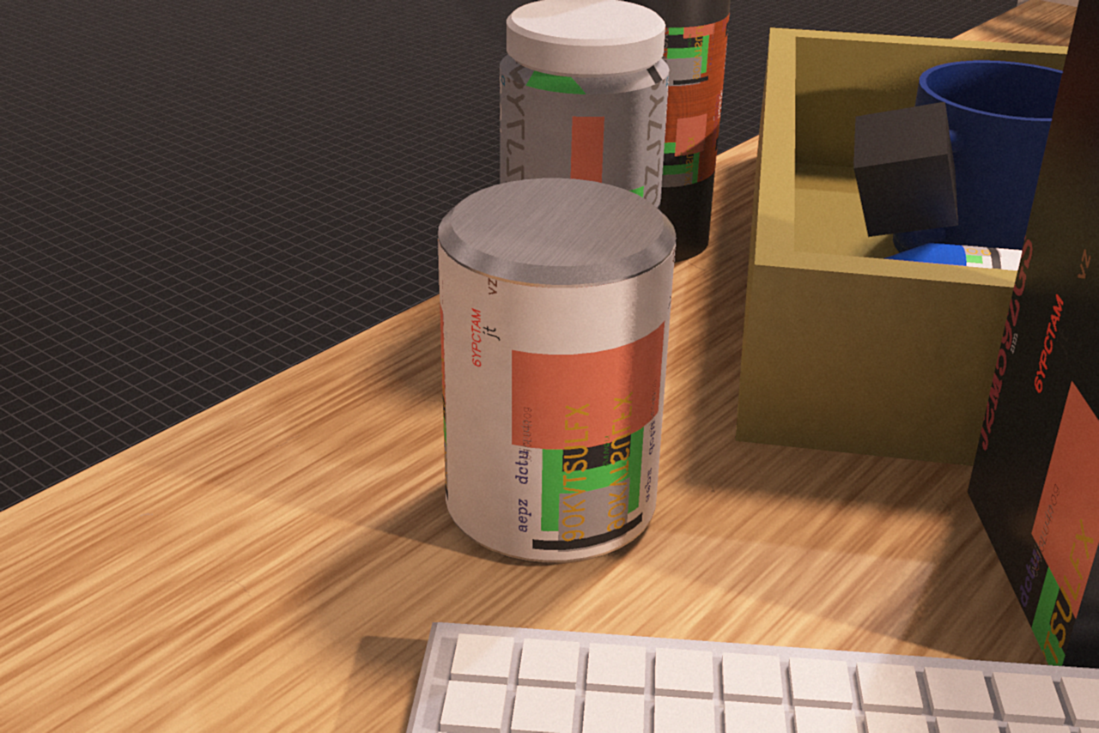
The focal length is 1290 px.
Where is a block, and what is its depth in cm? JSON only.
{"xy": [905, 170], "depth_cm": 51.9}
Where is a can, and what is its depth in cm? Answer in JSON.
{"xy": [554, 366], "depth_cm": 38.4}
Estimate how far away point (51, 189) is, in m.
2.195
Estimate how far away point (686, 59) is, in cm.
57.3
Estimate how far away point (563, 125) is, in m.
0.501
